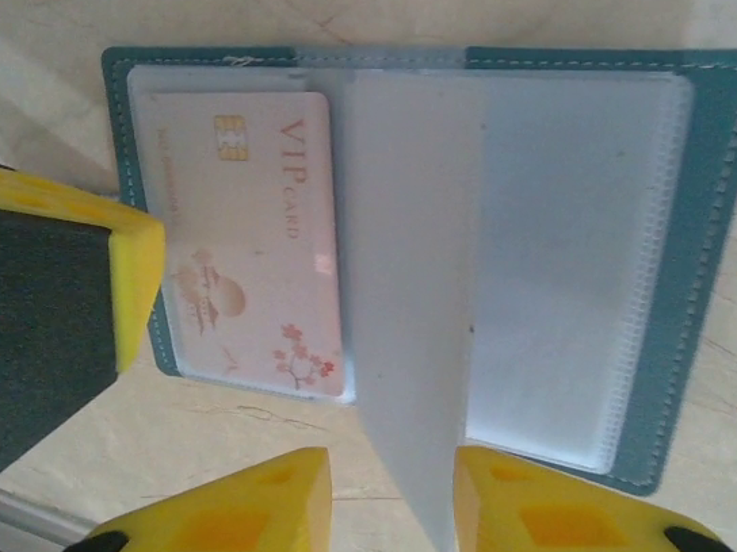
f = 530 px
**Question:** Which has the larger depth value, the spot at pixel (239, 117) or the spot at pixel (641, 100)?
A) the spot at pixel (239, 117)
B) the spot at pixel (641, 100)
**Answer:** A) the spot at pixel (239, 117)

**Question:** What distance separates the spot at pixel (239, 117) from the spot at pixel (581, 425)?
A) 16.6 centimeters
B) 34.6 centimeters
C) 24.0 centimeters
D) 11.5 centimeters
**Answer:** D) 11.5 centimeters

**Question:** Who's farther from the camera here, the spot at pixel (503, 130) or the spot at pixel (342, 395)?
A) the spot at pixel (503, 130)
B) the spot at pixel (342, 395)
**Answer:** B) the spot at pixel (342, 395)

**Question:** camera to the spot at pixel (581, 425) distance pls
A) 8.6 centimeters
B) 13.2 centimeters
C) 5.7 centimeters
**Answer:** B) 13.2 centimeters

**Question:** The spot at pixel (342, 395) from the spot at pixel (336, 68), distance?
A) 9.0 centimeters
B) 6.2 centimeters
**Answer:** A) 9.0 centimeters

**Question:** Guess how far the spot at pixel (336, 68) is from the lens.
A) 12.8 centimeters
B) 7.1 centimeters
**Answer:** A) 12.8 centimeters

